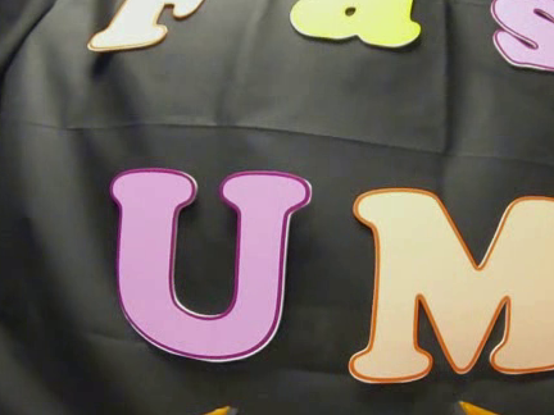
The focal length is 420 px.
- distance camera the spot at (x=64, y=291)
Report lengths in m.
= 0.58
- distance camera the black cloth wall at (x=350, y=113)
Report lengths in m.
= 0.59
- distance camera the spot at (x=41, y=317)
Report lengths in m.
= 0.58
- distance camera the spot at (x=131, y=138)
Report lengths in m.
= 0.62
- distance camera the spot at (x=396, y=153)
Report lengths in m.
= 0.56
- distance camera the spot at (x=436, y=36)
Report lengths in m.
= 0.62
